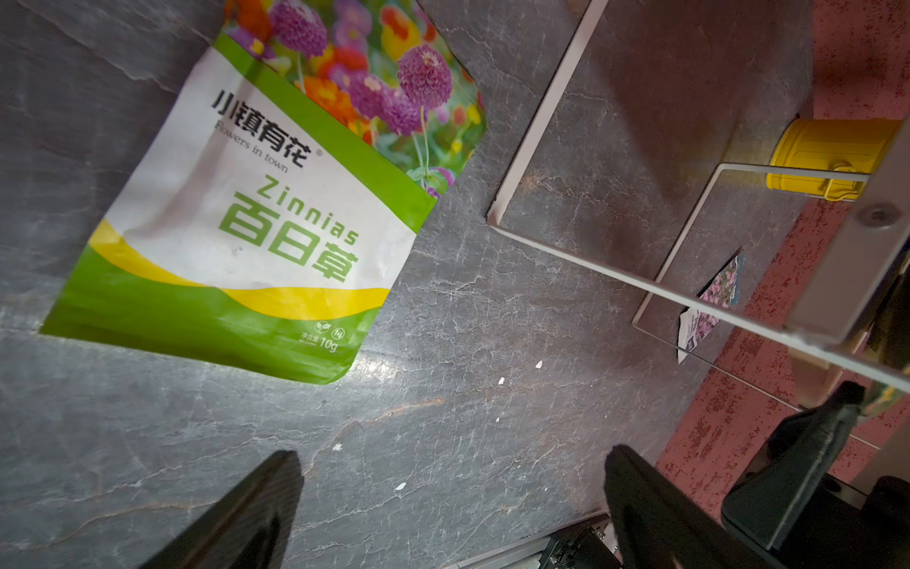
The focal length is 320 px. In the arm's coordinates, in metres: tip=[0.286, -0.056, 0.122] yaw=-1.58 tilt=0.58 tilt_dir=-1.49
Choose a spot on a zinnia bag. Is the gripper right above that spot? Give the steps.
Zinnia bag: at (246, 237)
Spot straight below the gripper: (347, 312)
Offset right in the image ≈ -0.037 m
Offset up in the image ≈ 0.046 m
Image right, in the arm's axes = (cos(yaw), sin(yaw)) = (cos(-1.58), sin(-1.58)) = (-0.009, -1.000)
Image up, in the arm's axes = (-sin(yaw), cos(yaw)) = (1.000, -0.009)
Move = offset right * image right + offset up * image up = -0.037 * (-0.009, -1.000) + 0.046 * (1.000, -0.009) = (0.046, 0.037) m
Target = tip + move = (0.286, -0.056) + (0.046, 0.037) = (0.332, -0.019) m
Length of the move = sqrt(0.046^2 + 0.037^2) = 0.059 m
Lined up (within 0.02 m)? 0.059 >= 0.02, so no
